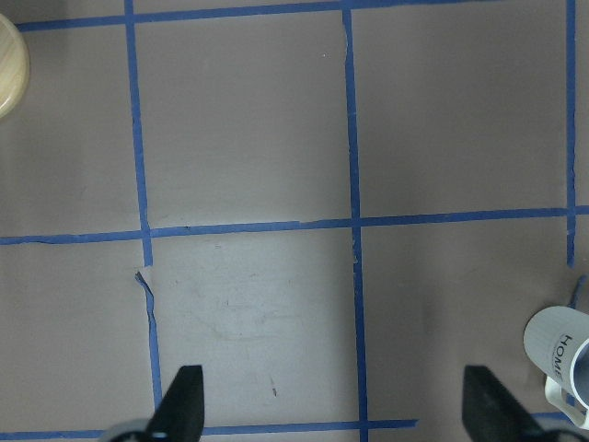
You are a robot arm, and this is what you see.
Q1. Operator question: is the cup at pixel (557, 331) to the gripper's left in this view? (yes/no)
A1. no

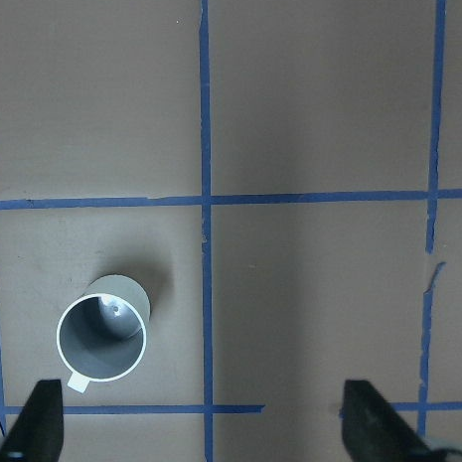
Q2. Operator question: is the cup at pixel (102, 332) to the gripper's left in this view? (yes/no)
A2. yes

